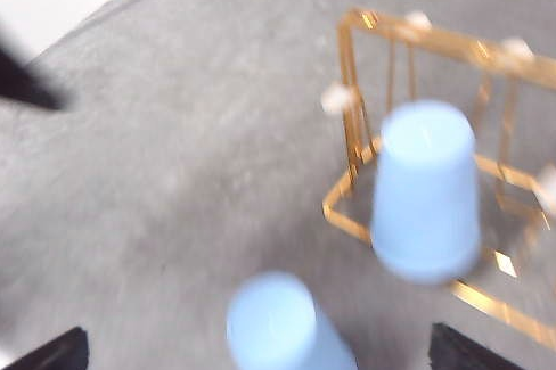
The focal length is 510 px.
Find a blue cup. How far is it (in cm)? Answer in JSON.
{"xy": [425, 223], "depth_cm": 35.7}
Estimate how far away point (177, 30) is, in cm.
77.1
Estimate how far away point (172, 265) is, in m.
0.51
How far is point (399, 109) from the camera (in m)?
0.56
